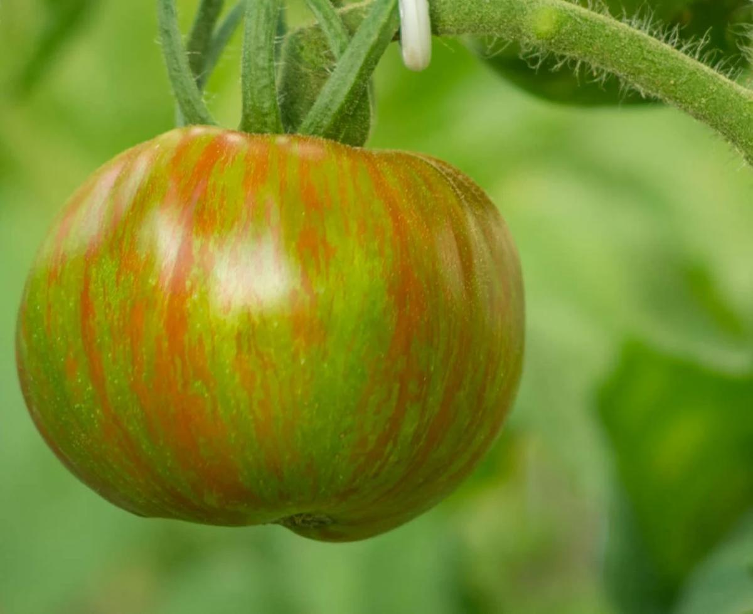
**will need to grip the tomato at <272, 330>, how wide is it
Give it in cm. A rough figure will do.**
8

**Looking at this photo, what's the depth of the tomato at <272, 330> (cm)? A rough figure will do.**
26

